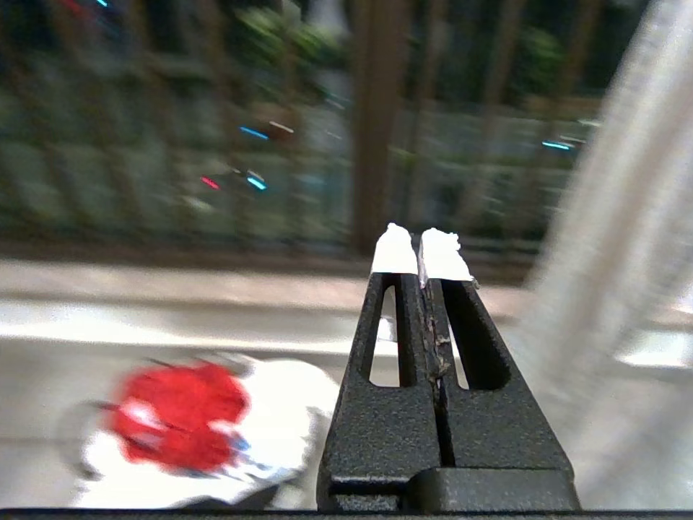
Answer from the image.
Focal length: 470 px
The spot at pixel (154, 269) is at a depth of 125 centimetres.
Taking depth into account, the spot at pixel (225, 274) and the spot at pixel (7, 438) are 68 centimetres apart.
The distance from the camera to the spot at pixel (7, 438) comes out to 122 centimetres.
